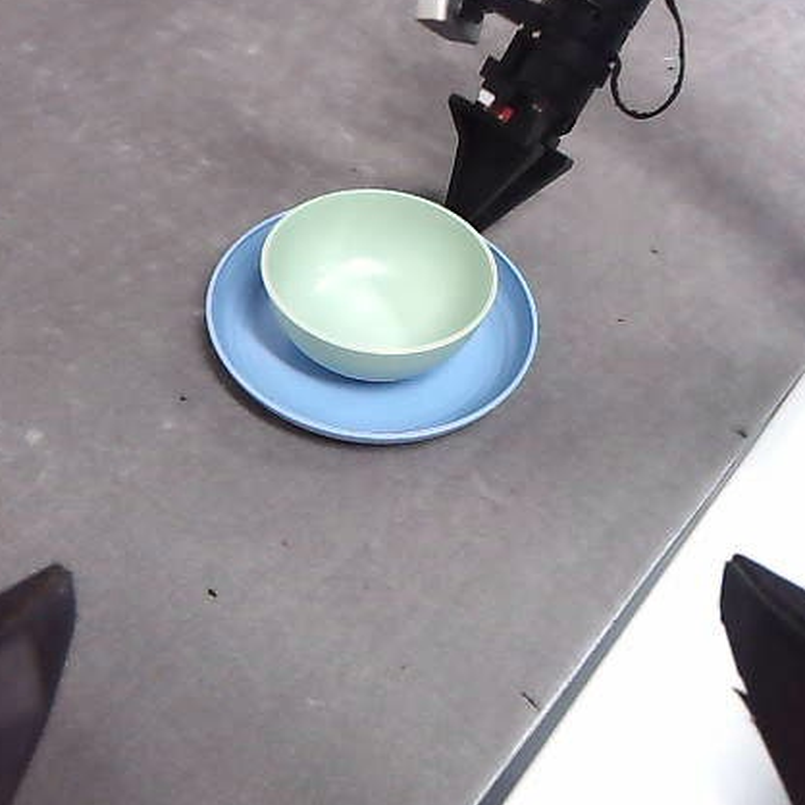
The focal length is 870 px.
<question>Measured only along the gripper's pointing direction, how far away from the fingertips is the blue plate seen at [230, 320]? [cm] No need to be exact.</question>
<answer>It's 39 cm.</answer>
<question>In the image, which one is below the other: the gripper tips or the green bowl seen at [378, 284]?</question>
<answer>The gripper tips appear below the green bowl seen at [378, 284] in the image.</answer>
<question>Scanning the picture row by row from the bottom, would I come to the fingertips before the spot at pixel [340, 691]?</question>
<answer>No.</answer>
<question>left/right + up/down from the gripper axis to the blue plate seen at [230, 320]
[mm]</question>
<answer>Go 103 mm to the left and 81 mm down.</answer>
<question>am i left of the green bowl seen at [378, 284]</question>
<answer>No</answer>
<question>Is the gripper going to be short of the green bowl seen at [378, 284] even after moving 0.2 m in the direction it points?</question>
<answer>Yes</answer>
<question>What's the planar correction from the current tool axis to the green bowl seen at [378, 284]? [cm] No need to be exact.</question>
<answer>The in-plane displacement from the gripper axis to the green bowl seen at [378, 284] amounts to 2 cm to the left and 7 cm down.</answer>
